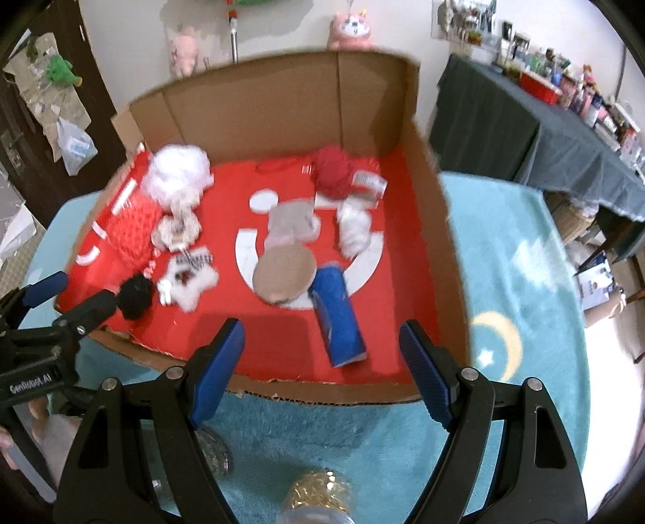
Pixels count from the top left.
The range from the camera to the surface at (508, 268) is 195 millimetres.
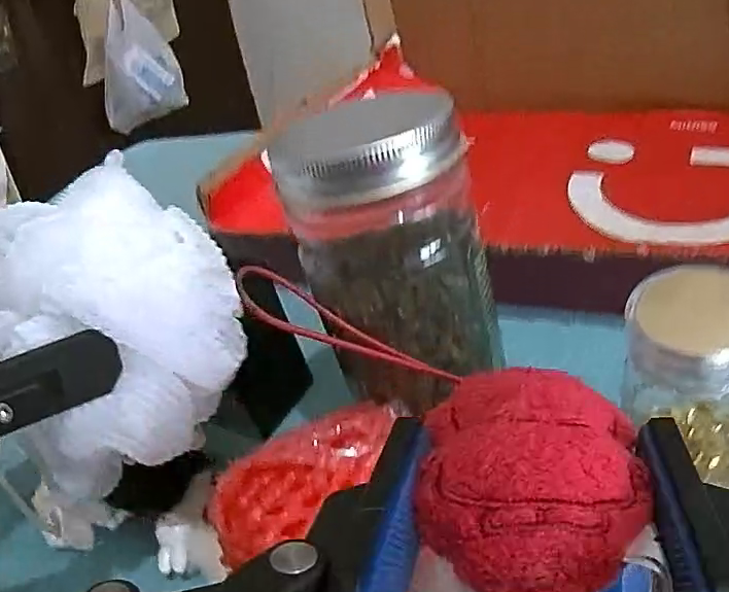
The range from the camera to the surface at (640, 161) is 376 millimetres.
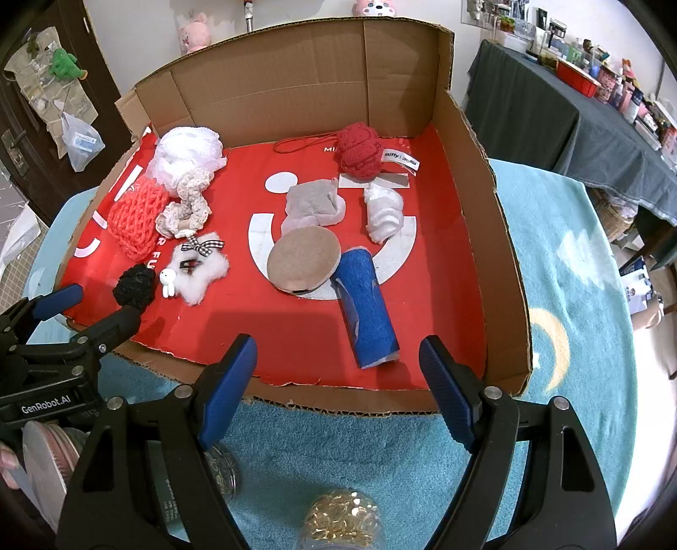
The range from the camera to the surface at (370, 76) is 197 millimetres.
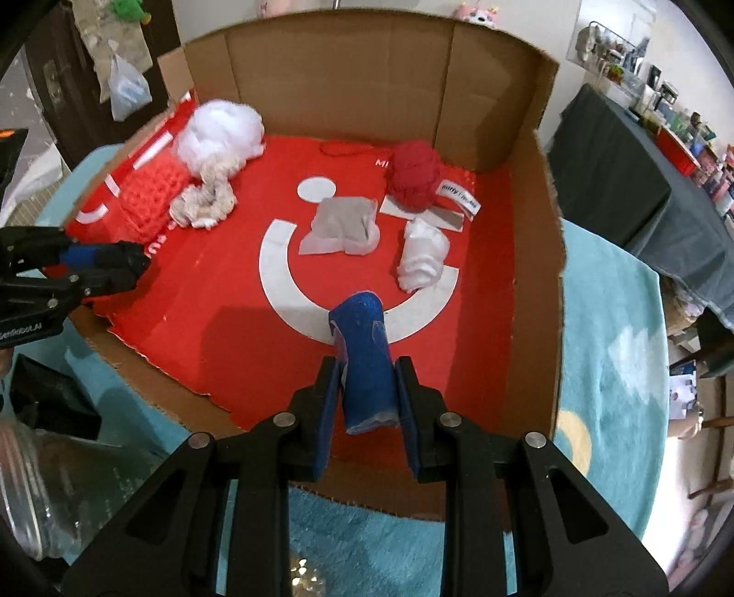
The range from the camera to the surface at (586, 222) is 574 millimetres.
